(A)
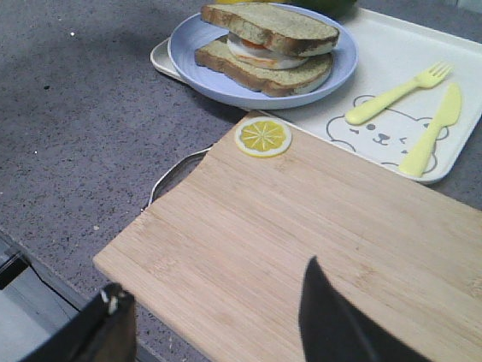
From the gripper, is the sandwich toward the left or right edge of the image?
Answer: right
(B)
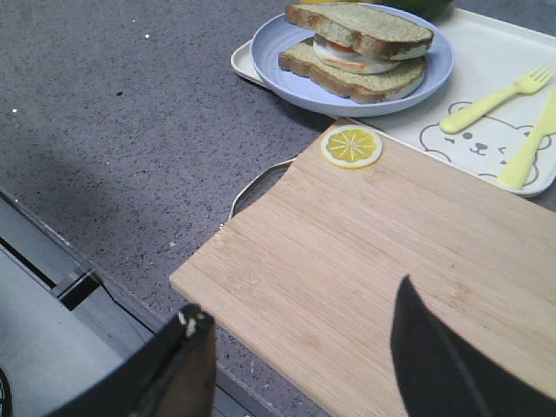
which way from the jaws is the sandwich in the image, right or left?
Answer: right
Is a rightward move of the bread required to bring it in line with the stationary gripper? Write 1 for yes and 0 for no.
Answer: 0
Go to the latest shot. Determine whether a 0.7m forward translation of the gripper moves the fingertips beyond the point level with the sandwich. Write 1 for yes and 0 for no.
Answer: 1
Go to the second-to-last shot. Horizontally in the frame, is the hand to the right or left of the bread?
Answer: left
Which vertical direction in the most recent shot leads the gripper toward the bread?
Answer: up
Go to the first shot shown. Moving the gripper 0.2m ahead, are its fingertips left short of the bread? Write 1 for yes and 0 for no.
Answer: 1
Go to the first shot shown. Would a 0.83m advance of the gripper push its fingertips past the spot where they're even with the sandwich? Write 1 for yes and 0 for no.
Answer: 1
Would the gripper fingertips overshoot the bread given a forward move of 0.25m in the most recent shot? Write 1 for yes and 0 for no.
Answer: 0
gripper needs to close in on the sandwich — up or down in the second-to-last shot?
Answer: up
